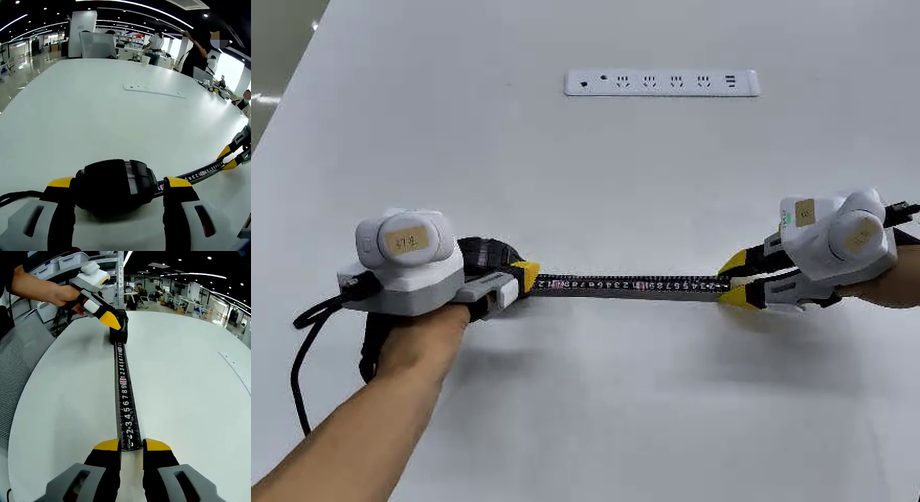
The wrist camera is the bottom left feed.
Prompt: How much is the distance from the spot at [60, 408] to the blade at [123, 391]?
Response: 108 millimeters

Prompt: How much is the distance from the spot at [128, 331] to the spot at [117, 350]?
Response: 138 millimeters

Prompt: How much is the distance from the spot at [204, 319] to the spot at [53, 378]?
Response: 5091 millimeters

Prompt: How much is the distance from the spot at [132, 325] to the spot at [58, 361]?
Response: 278 millimeters

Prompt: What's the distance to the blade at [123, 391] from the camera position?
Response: 159 millimeters

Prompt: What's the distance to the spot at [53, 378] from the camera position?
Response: 203 millimeters

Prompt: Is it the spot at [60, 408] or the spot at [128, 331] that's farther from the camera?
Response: the spot at [128, 331]

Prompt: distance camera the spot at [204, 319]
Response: 3212 millimeters

